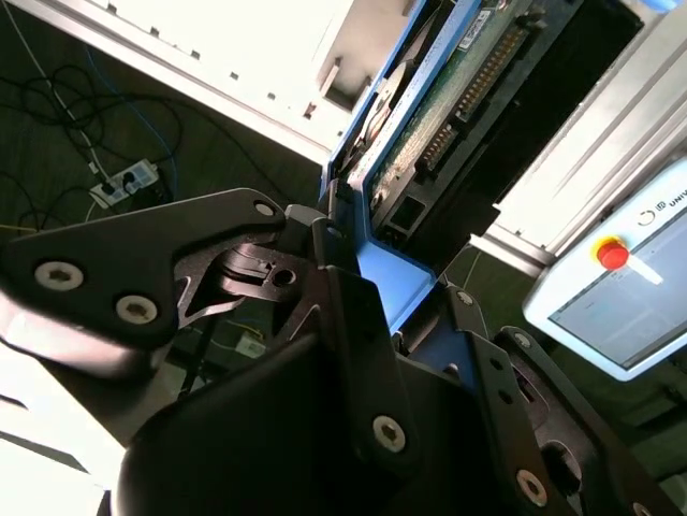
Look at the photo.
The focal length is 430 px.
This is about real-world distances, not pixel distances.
[INFO] distance between the point at <352, 461> and the point at <573, 199>: 49.7 cm
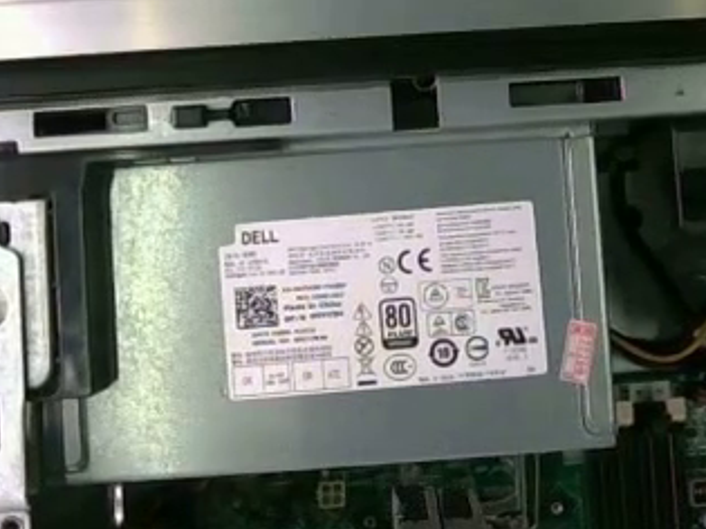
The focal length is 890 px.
[INFO] distance between the point at <292, 25> and the point at <704, 68>: 20.9 cm
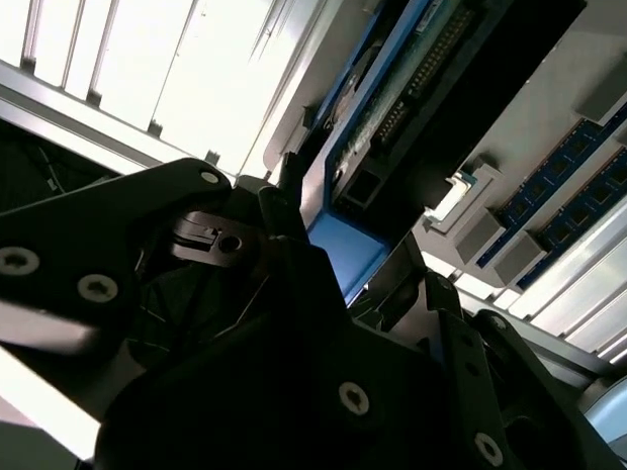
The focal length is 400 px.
[INFO] distance between the point at <234, 27> and the point at <409, 63>: 15.9 cm
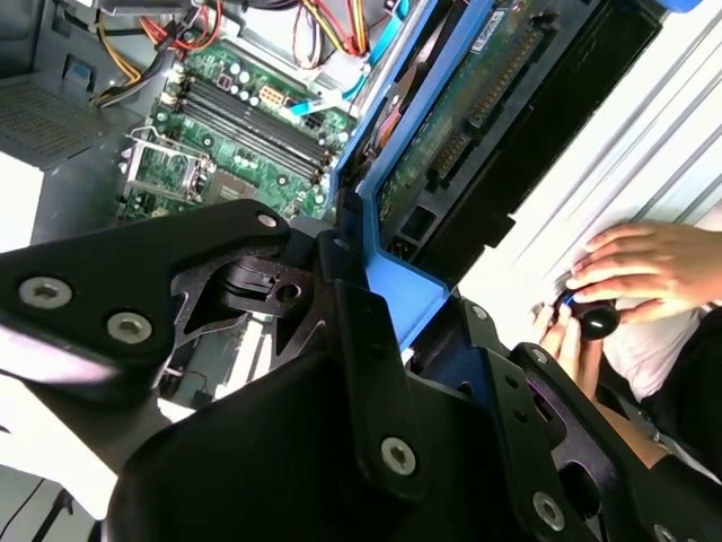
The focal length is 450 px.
[INFO] distance between the point at <632, 203> and the point at <210, 286>: 47.1 cm
